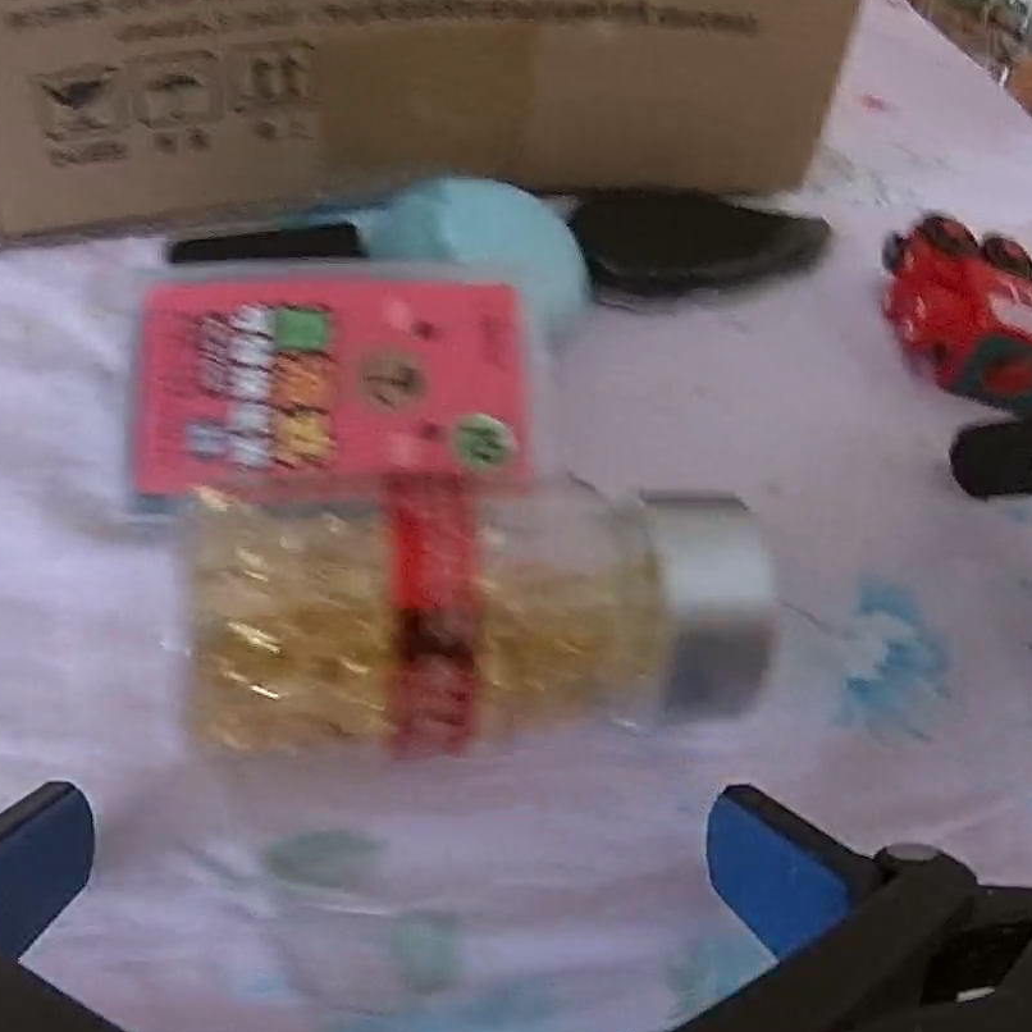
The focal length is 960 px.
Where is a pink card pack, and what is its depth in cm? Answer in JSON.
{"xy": [293, 379], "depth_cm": 18.4}
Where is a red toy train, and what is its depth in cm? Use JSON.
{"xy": [969, 305], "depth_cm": 21.4}
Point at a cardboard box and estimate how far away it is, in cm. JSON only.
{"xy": [215, 85], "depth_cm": 20.8}
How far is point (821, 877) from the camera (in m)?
0.099
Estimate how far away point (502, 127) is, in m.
0.232
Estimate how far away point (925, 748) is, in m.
0.167
